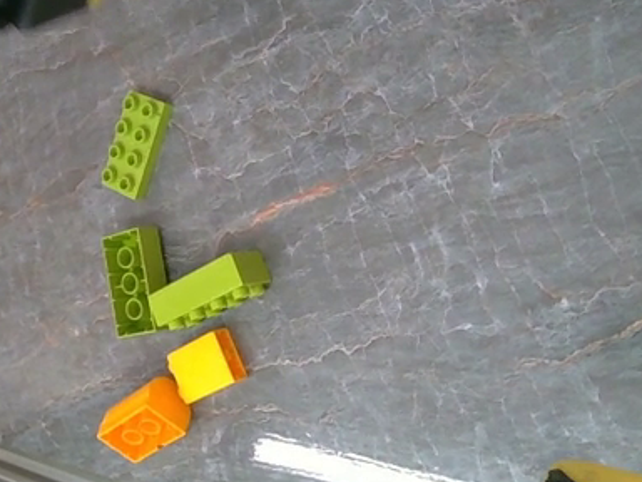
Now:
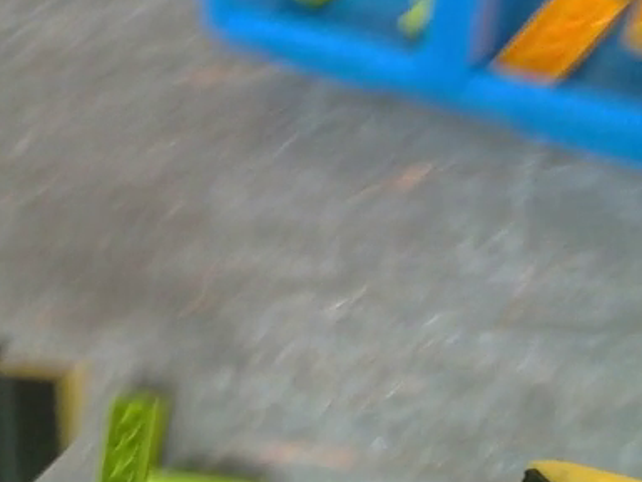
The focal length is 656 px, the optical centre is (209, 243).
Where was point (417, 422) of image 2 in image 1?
[380, 114]
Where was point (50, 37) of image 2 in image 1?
out of view
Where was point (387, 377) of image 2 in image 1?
[337, 86]
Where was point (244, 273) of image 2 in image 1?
[179, 63]
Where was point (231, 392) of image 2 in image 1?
[207, 178]
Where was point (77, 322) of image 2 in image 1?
[60, 188]
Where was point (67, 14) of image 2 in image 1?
out of view
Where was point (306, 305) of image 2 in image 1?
[242, 60]
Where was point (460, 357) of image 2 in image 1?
[398, 28]
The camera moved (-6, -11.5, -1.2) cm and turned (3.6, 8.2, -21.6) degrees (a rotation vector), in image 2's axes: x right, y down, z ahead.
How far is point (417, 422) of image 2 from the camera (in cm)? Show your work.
In image 1: (380, 114)
Lens distortion: small
With the camera's turn undone = (380, 114) rotated by (-3.6, -8.2, 21.6) degrees = (310, 211)
Parallax in y = 211 - 422 = -211 px
Pixels from centre = 211 - 243 = -32 px
Depth = (focal length * move down - pixels from centre * move ahead) / parallax = (656 * (-11.5) - (-32) * (-1.2)) / (-211) = (-7544 - 38.4) / (-211) = -7582.4 / (-211) = 35.9 cm
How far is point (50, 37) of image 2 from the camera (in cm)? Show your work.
In image 1: out of view, so can't triangulate
Estimated depth ~ 54.1 cm
